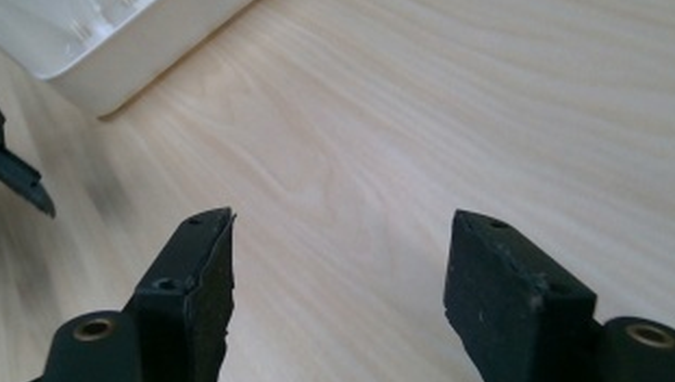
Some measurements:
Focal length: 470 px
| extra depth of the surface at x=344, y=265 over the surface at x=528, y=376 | 13 centimeters. |
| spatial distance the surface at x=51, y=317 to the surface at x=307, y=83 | 20 centimeters. |
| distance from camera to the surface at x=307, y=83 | 28 centimeters. |
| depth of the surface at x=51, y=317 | 24 centimeters. |
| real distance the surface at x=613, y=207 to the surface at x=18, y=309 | 30 centimeters. |
